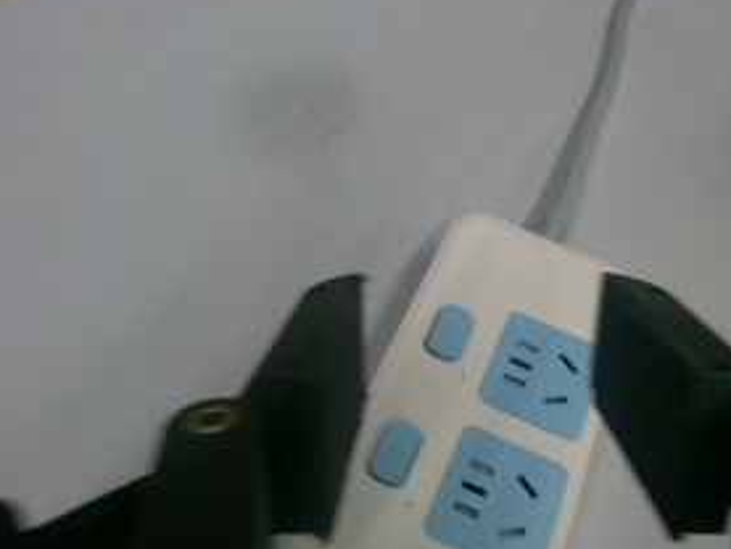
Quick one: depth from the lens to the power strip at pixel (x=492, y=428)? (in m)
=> About 0.17 m from the camera.
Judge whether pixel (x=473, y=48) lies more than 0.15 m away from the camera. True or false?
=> True
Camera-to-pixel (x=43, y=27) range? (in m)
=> 0.29 m or so.
